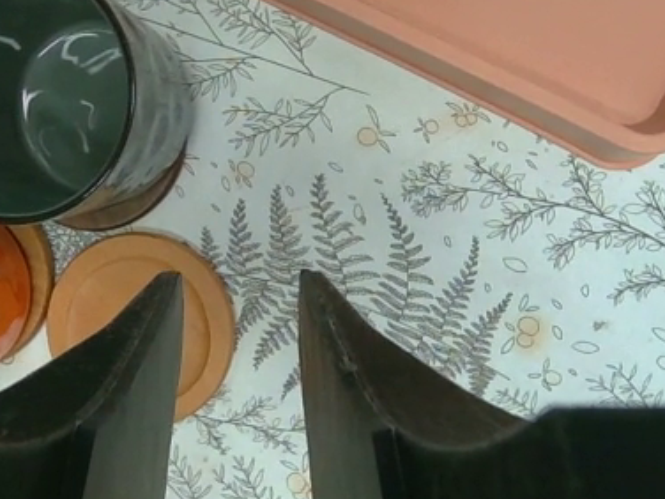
closer one (the spot at column 117, row 439, the spot at column 229, row 184)	spot at column 117, row 439
distance the spot at column 207, row 406 to the spot at column 229, row 184 (inches)	4.1
viewer distance to the spot at column 34, row 22 (inches)	10.2
distance camera to the spot at column 250, row 482 (inches)	12.9
lens-to-spot at column 207, row 406 distance (inches)	12.7
the spot at column 377, row 126 camera range (inches)	12.0
Distance (the spot at column 117, row 439, the spot at column 250, row 482) (inches)	10.6
